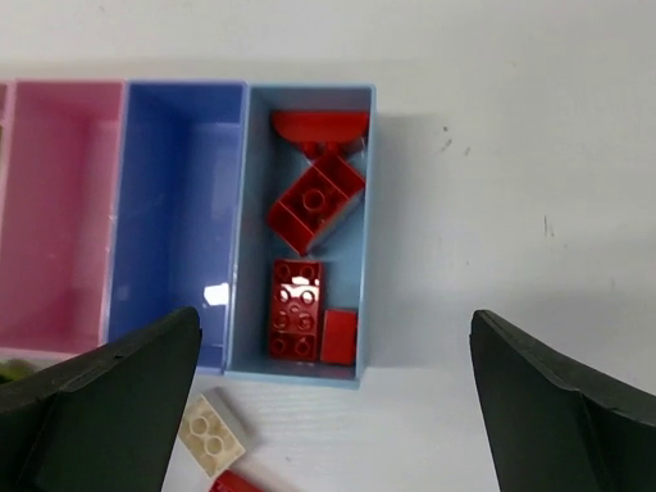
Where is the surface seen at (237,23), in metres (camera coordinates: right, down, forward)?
(-0.066, -0.163, 0.373)

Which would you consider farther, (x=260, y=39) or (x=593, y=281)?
(x=260, y=39)

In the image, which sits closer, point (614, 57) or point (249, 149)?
point (249, 149)

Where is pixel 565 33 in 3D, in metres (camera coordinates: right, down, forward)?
(0.163, -0.145, 0.337)

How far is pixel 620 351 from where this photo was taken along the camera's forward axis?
1.020 feet

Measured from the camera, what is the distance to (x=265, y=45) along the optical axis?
368mm

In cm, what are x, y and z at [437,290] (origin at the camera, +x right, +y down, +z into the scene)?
(7.3, 3.0, 33.2)

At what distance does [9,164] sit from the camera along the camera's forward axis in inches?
12.26

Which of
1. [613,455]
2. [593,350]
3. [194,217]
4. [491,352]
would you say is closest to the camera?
[613,455]

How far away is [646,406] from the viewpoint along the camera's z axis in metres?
0.076

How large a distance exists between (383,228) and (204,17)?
0.207 meters

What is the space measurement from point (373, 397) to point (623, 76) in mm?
273

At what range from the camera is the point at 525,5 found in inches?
13.50

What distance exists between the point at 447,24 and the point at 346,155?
0.388 ft

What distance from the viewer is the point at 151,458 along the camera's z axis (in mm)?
118

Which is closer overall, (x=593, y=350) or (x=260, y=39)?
(x=593, y=350)

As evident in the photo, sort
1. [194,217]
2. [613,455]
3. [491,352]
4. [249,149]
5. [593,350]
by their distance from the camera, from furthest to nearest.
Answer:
[194,217], [593,350], [249,149], [491,352], [613,455]

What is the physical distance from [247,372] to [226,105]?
0.168 metres

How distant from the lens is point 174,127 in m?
0.354

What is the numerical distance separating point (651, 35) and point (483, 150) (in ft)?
0.449

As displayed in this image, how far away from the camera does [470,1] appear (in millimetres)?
349

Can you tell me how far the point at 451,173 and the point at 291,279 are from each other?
5.09 inches

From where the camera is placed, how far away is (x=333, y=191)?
313 mm
